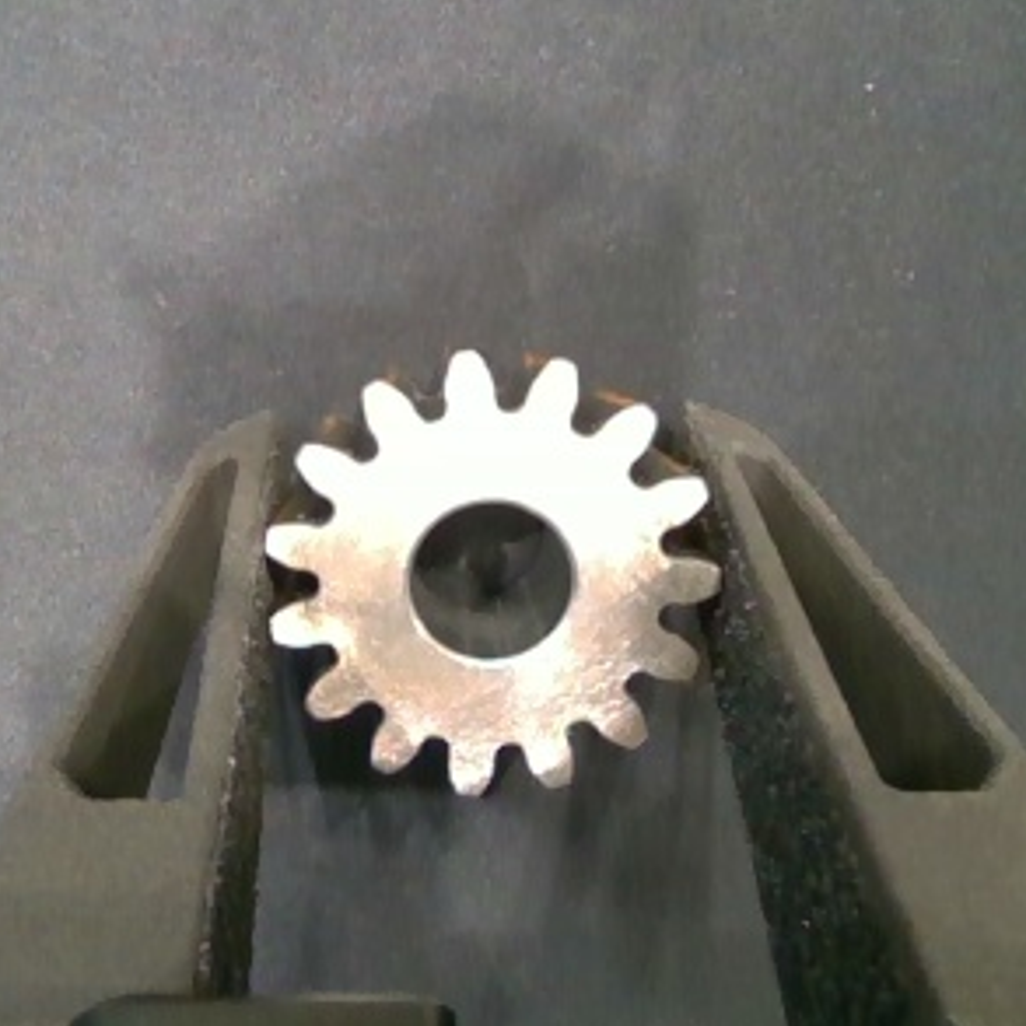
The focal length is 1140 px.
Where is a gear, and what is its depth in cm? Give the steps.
Pixel: (481, 467)
Edge pixels: (321, 579), (706, 561)
Size in pixels = √((706 - 321)² + (579 - 561)²) = 385 px
True size ≈ 3.5 cm
Distance from the camera = focal length · true size / size in pixels = 1140 · 3.5 / 385 = 10.4 cm
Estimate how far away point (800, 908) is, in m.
0.083
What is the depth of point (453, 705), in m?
0.106
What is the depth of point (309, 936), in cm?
13.7
